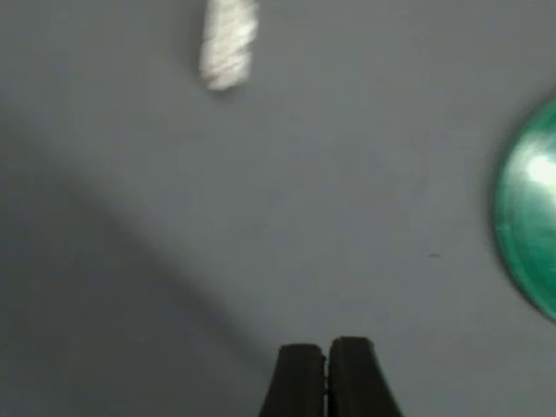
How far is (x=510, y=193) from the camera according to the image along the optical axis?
0.255 metres

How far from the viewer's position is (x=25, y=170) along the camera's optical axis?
25.5 centimetres

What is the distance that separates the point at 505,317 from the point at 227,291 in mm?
95

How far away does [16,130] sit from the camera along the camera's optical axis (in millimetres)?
254

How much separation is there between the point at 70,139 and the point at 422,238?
0.402ft

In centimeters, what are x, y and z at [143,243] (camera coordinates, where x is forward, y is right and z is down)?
(25.6, -4.5, 1.2)

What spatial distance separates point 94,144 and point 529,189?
5.76 inches

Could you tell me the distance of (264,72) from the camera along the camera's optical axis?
0.837 ft

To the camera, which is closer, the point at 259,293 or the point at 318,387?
the point at 318,387

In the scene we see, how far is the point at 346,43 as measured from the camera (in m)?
0.255

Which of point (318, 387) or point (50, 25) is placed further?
point (50, 25)

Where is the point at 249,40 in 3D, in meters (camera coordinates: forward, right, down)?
(0.251, -0.009, -0.056)

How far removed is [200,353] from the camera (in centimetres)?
25.8

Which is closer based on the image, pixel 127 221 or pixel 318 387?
pixel 318 387

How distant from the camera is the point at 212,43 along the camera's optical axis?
0.236m

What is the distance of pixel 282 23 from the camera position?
255 mm

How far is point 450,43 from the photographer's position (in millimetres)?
255

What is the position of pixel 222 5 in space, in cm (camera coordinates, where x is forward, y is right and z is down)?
(23.6, -1.7, -6.3)

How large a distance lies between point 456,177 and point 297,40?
7.1 cm

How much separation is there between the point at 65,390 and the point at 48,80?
0.338 ft

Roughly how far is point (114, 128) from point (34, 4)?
4.8 cm
